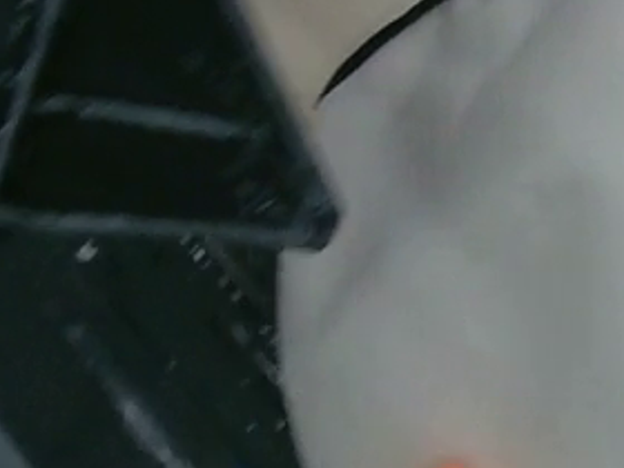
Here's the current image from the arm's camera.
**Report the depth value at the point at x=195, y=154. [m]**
0.199 m

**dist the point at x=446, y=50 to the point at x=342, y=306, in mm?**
94 mm

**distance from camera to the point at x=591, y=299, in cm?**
26.0 cm

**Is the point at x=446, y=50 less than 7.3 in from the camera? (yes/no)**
No

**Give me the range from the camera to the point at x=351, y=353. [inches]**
11.7 in

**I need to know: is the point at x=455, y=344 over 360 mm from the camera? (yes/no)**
No

